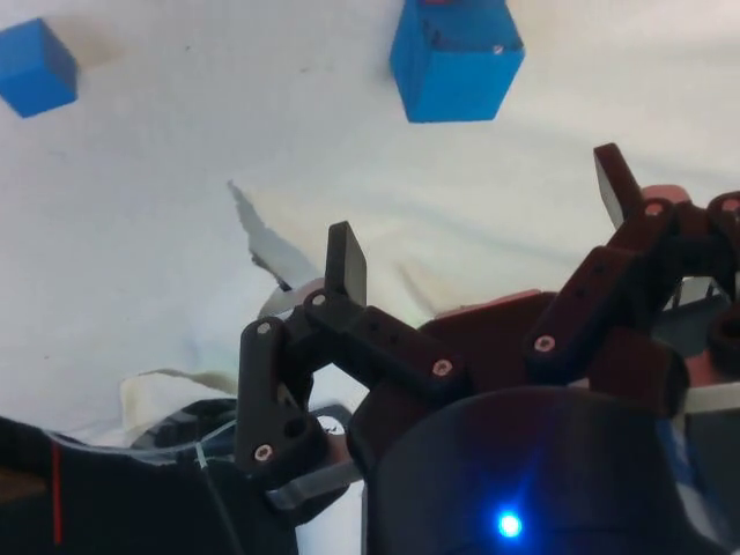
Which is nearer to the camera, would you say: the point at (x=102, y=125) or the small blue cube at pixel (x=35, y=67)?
Of the point at (x=102, y=125) and the small blue cube at pixel (x=35, y=67), the lower depth value goes to the small blue cube at pixel (x=35, y=67).
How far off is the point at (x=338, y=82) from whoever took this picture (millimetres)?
From where the picture was taken, the point at (x=338, y=82) is about 405 millimetres away.
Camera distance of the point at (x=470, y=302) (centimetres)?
Along the camera's viewing axis, the point at (x=470, y=302) is 70.0 centimetres out.
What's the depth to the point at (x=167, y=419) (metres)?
The point at (x=167, y=419) appears at a camera distance of 0.815 metres.
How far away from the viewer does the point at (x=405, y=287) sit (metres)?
The point at (x=405, y=287) is at a depth of 0.618 metres.
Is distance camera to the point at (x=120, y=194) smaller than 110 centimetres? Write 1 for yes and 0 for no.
1
